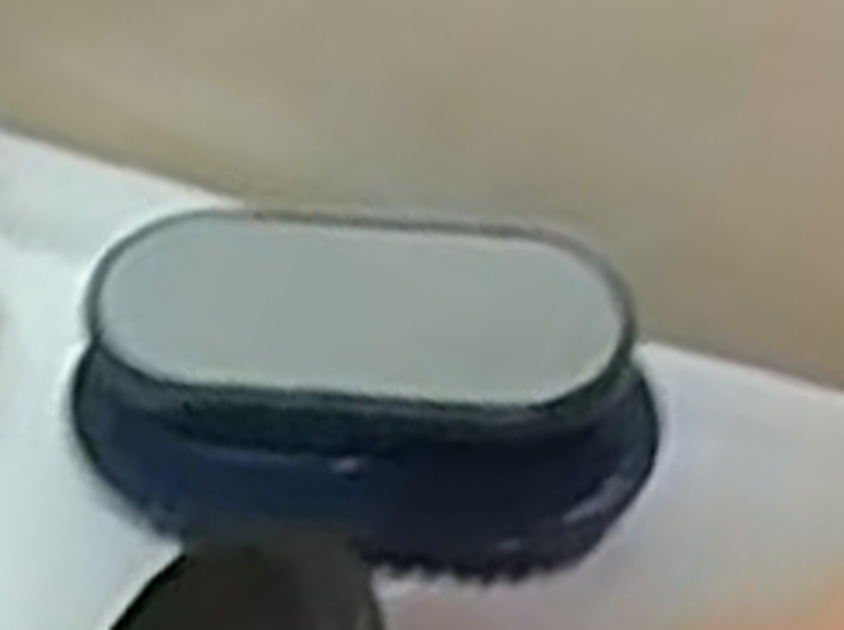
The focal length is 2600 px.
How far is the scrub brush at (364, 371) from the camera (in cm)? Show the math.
Edge pixels: (72, 375), (659, 427)
Physical size across the line of sight ≈ 11.3 cm
Size in pixels = √((659 - 72)² + (427 - 375)²) = 589 px
Distance = focal length × physical size / size in pixels = 2600 × 11.3 / 589 = 49.9 cm
